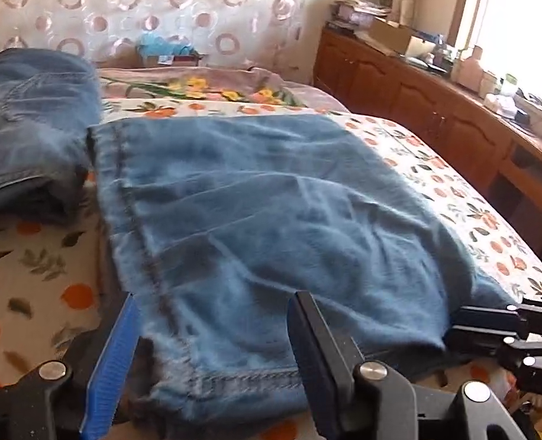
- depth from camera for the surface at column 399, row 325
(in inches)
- 7.8 in
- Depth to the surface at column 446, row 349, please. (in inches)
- 8.4 in
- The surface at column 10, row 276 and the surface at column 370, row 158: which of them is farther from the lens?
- The surface at column 370, row 158
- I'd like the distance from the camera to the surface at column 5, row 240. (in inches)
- 8.2 in
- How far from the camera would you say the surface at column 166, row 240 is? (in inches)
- 7.5 in
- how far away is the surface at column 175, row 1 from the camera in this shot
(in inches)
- 68.3 in
